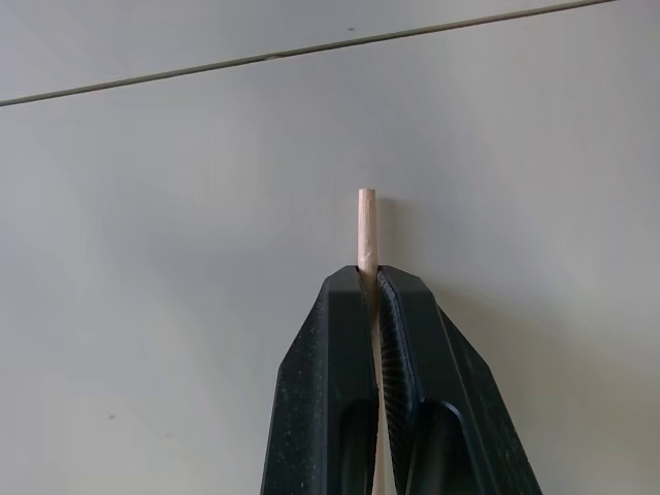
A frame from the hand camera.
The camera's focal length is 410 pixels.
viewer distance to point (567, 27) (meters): 0.119
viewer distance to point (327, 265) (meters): 0.105
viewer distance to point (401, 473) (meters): 0.067
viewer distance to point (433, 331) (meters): 0.069
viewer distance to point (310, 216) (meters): 0.105
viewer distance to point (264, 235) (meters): 0.104
